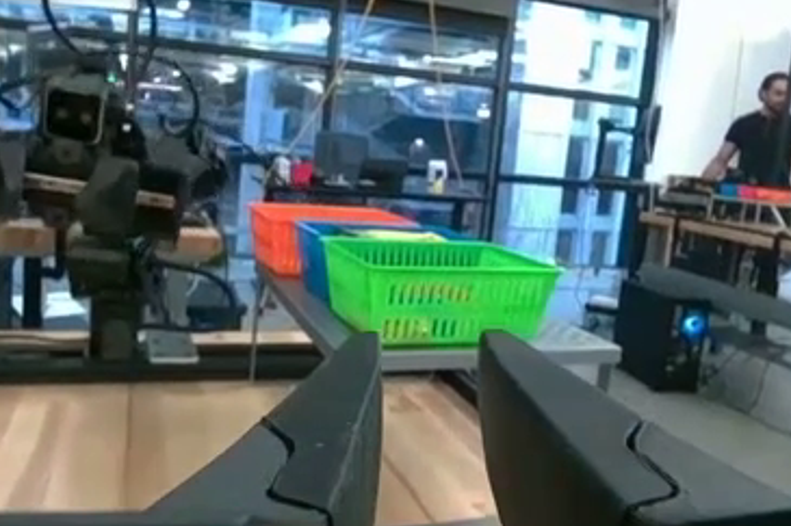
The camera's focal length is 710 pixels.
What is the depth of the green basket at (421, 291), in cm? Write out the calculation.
Real span ≈ 15.4 cm
Opposite edges: (330, 289), (546, 299)
Span in pixels = √((546 - 330)² + (299 - 289)²) = 216 px
Depth = focal length × real span / span in pixels = 710 × 15.4 / 216 = 50.6 cm
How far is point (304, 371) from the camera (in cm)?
78.9
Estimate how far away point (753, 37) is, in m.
4.22
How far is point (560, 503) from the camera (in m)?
0.08
